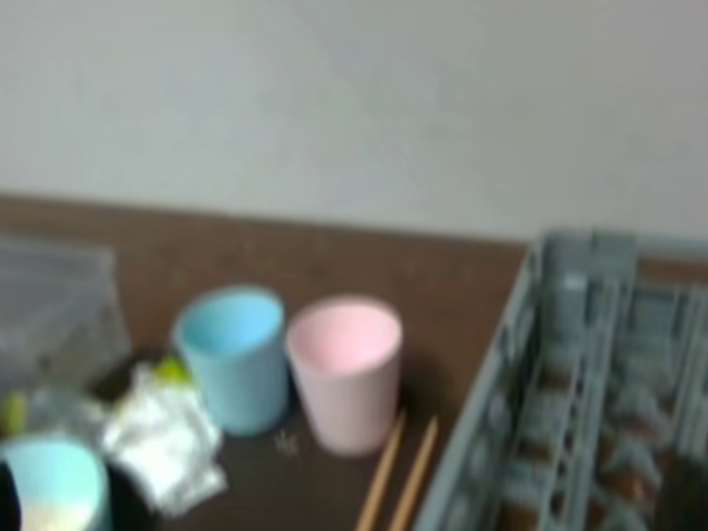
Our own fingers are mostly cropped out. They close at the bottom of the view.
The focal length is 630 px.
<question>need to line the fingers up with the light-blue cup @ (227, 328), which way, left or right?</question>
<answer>left</answer>
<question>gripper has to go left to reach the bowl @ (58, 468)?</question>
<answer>yes</answer>
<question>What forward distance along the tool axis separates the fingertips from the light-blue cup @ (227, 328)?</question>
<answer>13 inches</answer>
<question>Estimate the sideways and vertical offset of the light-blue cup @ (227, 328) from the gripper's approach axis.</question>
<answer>left by 3 inches, down by 6 inches</answer>
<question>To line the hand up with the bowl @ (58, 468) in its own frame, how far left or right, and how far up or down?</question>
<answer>left by 7 inches, down by 8 inches</answer>
